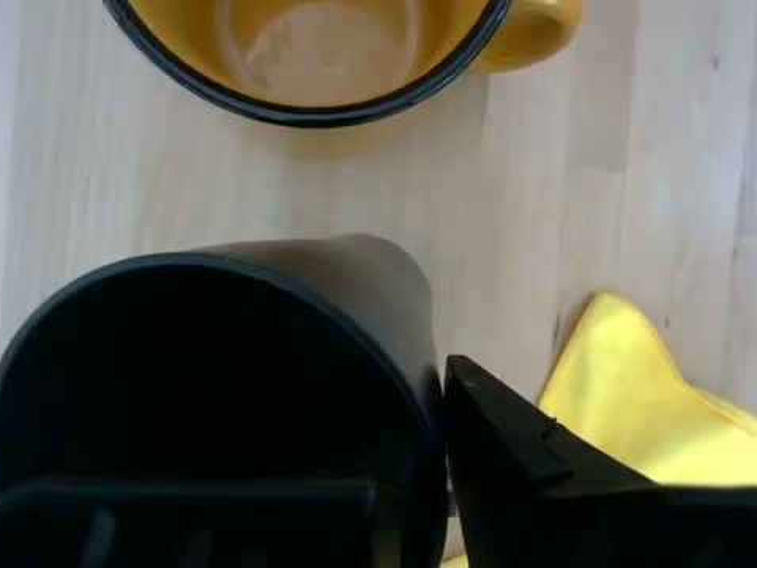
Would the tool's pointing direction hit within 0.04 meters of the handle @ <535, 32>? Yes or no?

No.

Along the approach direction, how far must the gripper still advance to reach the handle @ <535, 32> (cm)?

Approx. 11 centimeters.

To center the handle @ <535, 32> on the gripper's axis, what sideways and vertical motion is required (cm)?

Right: 4 centimeters and up: 8 centimeters.

